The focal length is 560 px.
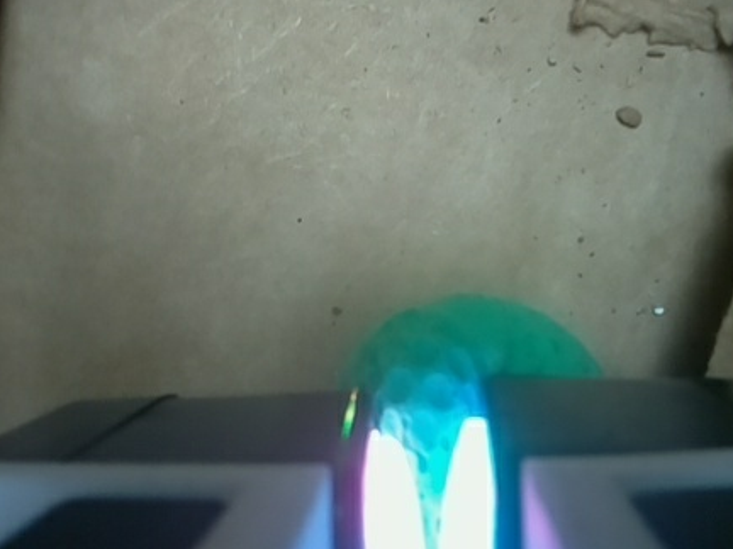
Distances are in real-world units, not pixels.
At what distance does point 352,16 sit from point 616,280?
2.05 inches

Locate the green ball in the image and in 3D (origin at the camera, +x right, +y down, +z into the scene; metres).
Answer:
(475, 334), at (0.015, 0.008, 0.076)

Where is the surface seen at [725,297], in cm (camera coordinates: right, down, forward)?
(5.3, 0.4, 7.8)

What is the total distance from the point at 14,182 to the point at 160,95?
0.072 ft

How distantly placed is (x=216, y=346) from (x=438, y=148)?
0.040m

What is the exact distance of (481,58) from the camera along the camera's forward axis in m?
0.074

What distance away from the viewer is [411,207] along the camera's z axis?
0.076 meters

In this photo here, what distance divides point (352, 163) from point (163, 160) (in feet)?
0.080

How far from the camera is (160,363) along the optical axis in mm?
77

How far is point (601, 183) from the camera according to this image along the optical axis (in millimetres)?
76

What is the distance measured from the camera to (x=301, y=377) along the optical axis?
7.8 centimetres

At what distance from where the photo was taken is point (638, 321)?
0.078m

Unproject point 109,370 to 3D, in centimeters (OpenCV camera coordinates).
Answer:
(-3.4, 1.3, 7.6)

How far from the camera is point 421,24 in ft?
0.239

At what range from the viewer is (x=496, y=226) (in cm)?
7.6
